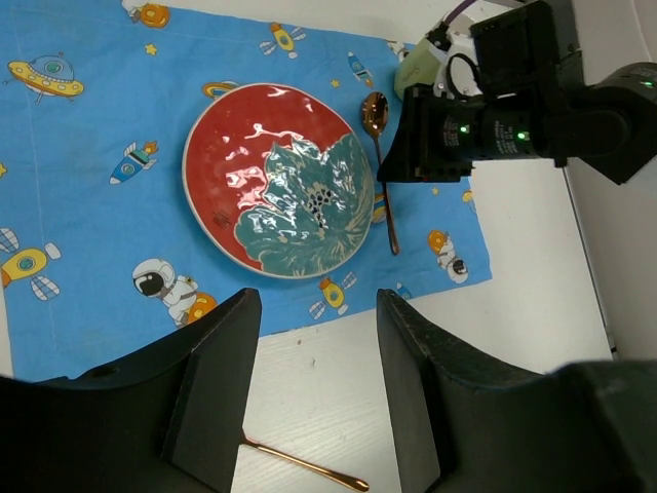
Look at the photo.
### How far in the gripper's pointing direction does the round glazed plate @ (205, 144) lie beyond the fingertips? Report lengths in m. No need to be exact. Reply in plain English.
0.25 m or so.

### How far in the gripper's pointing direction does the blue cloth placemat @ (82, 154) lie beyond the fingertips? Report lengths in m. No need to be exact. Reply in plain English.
0.21 m or so.

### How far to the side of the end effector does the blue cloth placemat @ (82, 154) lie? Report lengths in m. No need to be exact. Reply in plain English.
It comes to 0.22 m left.

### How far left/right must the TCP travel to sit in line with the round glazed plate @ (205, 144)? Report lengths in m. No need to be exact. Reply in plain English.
Something like 0.12 m left.

